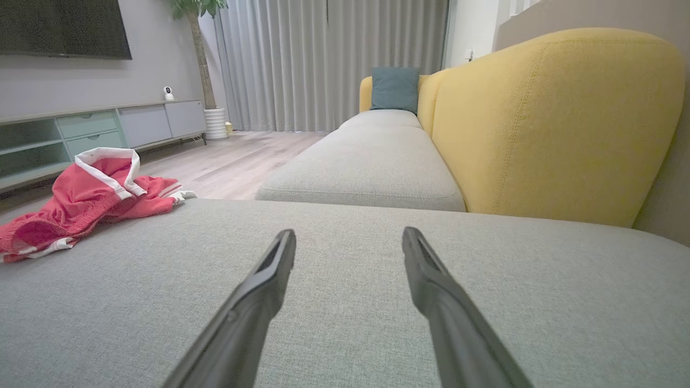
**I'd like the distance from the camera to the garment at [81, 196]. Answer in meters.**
0.40 meters.

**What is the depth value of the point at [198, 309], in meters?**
0.26 meters.

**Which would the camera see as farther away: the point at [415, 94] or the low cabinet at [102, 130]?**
The point at [415, 94].

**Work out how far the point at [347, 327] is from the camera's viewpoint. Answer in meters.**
0.23 meters.

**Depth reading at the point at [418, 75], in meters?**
2.60 meters.

